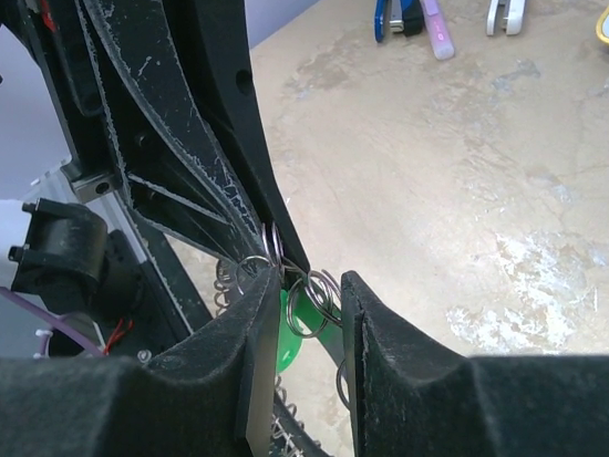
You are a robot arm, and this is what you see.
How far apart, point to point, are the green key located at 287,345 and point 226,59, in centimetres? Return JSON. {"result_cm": 10.7}
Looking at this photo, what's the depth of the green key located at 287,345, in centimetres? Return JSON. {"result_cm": 16.5}
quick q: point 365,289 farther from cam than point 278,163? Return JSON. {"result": false}
